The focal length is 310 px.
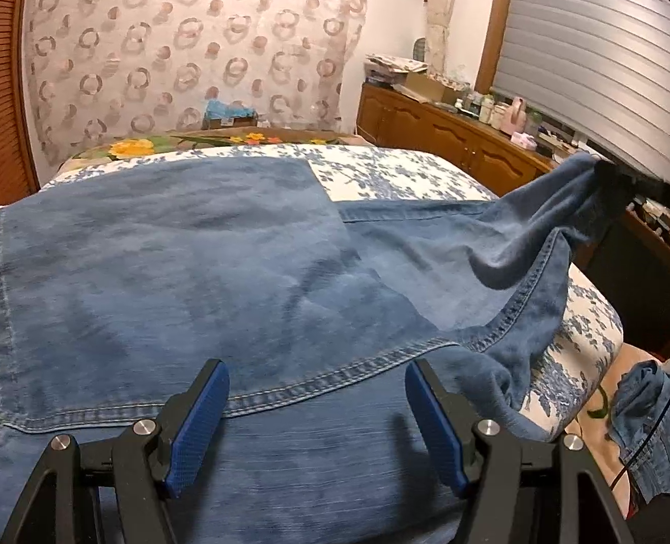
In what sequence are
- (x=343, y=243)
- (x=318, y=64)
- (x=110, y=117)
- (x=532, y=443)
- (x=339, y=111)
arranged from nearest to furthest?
(x=532, y=443) < (x=343, y=243) < (x=110, y=117) < (x=318, y=64) < (x=339, y=111)

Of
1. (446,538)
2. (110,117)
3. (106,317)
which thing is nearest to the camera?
(446,538)

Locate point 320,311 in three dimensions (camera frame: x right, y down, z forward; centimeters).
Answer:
(-0.8, 2.1, 16.6)

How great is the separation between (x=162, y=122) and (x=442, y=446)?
7.075 feet

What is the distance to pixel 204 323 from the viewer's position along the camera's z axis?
5.86 inches

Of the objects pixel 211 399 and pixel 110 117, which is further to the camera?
pixel 110 117

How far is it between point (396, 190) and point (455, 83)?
5.987 feet

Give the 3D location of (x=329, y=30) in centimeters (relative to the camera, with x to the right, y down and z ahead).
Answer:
(-1.0, -162.2, 166.4)

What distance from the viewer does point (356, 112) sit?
2184mm

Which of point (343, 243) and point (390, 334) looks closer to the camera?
point (390, 334)

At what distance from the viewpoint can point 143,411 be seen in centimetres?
10.5

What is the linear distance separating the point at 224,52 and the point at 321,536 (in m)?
2.173

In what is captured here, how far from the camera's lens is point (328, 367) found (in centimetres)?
14.2

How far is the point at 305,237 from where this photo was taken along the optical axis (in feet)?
0.693

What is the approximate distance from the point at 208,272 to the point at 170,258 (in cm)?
2.7

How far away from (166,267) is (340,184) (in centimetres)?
24.2

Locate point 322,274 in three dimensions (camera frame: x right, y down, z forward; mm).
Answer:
(-8, 2, 190)

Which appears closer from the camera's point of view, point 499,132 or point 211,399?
point 211,399

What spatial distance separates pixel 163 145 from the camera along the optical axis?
1087 mm

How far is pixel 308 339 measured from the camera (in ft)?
0.502

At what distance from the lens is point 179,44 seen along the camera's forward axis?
1.358 m

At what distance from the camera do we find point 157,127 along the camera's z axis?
5.329 ft

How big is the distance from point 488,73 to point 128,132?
2.309 metres
